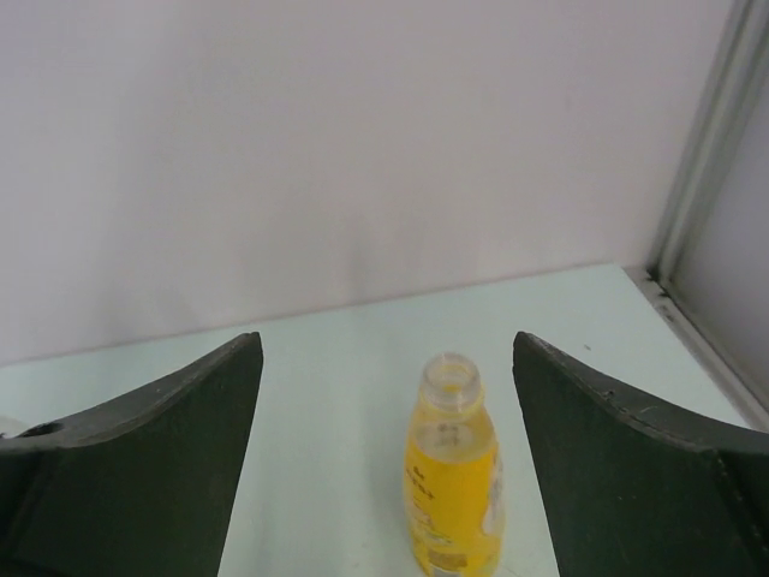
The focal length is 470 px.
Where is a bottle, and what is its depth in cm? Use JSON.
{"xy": [452, 463], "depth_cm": 23.8}
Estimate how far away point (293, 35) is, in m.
0.38
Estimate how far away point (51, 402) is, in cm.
51.2
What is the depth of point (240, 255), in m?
0.51
